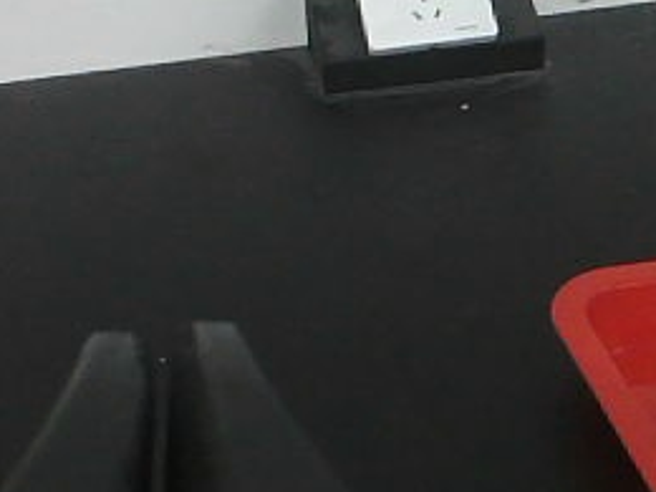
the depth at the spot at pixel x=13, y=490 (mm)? 85
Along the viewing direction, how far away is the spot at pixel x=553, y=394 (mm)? 561
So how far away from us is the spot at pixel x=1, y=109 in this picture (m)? 0.841
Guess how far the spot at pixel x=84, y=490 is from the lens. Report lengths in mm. 87
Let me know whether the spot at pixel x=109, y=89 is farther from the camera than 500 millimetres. Yep.
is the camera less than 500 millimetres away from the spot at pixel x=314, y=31 Nope.
